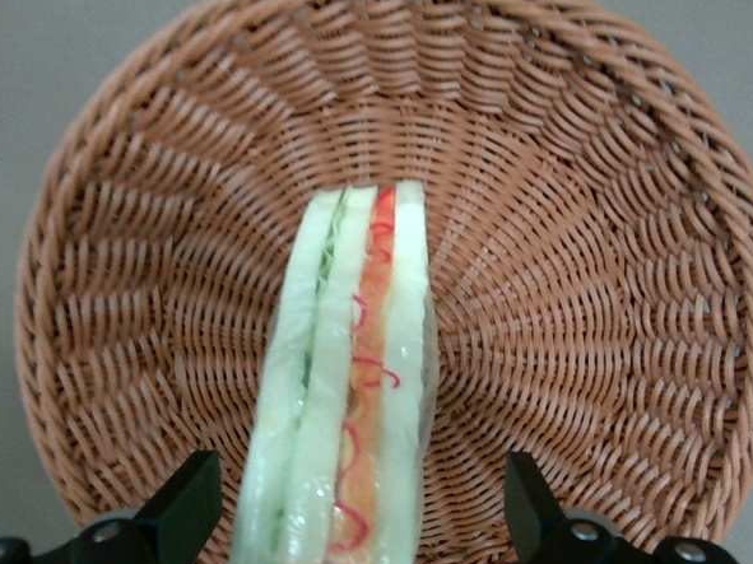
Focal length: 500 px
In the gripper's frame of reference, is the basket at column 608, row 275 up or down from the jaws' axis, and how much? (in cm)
up: 5.4cm

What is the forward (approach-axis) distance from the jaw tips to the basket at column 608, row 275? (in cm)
6.9cm

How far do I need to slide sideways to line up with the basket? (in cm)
right: 10.5cm

